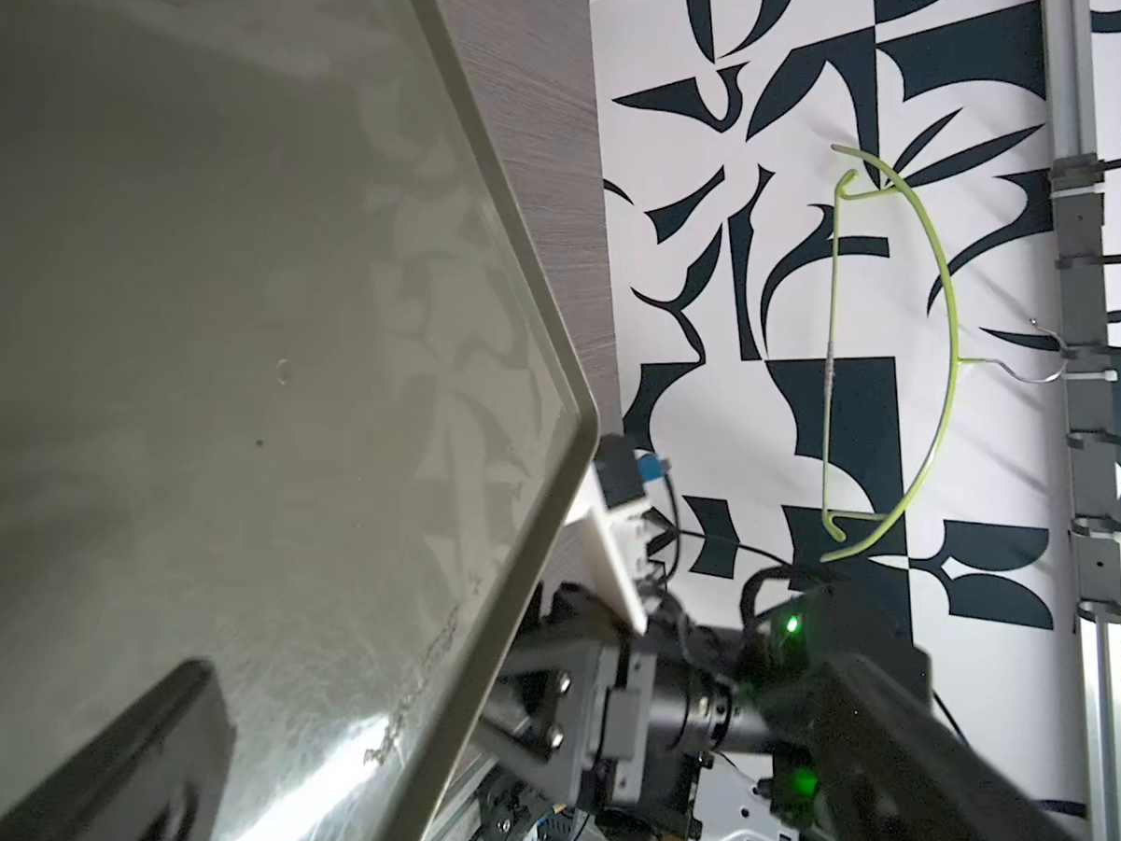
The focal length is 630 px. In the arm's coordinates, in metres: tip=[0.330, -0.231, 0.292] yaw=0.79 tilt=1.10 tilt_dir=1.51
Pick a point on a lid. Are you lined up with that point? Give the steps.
Lid: at (83, 289)
Spot straight below the gripper: (258, 631)
Error right in the picture ≈ -0.039 m
Error up in the picture ≈ 0.060 m
Picture right, in the arm's axes = (cos(yaw), sin(yaw)) = (cos(0.79), sin(0.79)) = (0.704, 0.710)
Picture up, in the arm's axes = (-sin(yaw), cos(yaw)) = (-0.710, 0.704)
Move = error right · picture right + error up · picture up = -0.039 · (0.704, 0.710) + 0.060 · (-0.710, 0.704) = (-0.070, 0.015) m
Goal = tip + move = (0.330, -0.231) + (-0.070, 0.015) = (0.260, -0.216) m
Distance to move = √((-0.070)² + 0.015²) = 0.072 m
Lined up (within 0.02 m)? 0.072 ≥ 0.02, so no
